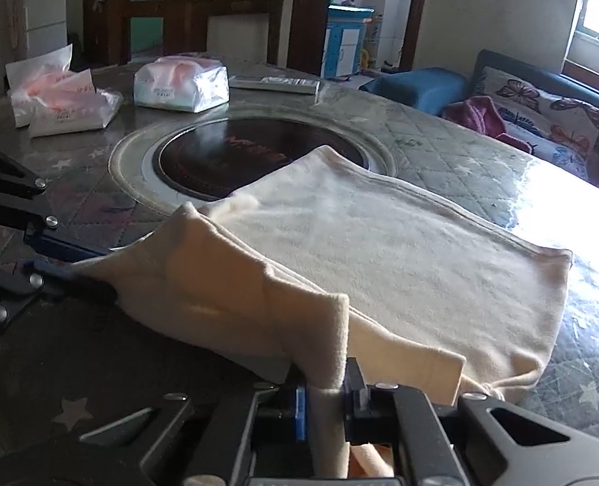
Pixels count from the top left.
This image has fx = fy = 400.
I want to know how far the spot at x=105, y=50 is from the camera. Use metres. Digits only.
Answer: 3.506
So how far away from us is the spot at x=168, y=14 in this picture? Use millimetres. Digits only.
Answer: 1923
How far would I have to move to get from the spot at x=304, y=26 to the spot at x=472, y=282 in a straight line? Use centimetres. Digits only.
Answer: 254.9
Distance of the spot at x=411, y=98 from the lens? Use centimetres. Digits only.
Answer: 129.0
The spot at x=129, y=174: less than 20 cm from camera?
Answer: nope
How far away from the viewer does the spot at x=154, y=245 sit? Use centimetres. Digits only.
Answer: 18.4
